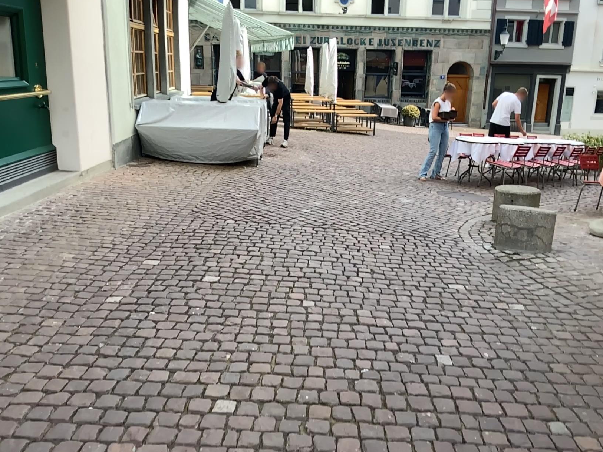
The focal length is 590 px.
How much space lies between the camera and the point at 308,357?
295cm

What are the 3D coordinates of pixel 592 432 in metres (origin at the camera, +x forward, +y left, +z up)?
(2.42, -1.20, -0.85)

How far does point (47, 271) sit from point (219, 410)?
2087mm

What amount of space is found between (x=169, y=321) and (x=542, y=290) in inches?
99.3

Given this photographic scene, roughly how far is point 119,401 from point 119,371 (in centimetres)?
26

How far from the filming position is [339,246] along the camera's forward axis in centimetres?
492

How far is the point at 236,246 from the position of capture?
4.79 m

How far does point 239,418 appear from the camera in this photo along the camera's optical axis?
241 centimetres

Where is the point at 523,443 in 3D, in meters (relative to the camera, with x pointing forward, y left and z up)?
(2.32, -0.87, -0.86)

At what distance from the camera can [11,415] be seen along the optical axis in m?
2.39

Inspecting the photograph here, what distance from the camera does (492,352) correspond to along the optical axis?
3085 mm

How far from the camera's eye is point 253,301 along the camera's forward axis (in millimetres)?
3642

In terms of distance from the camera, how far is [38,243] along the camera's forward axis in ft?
14.9

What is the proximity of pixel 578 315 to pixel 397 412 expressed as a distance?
5.79 ft

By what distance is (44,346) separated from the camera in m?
2.95

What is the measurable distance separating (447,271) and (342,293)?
1.01m

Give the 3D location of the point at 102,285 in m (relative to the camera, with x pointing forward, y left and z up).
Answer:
(3.78, 1.26, -0.38)

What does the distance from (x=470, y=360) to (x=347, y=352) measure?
62 cm
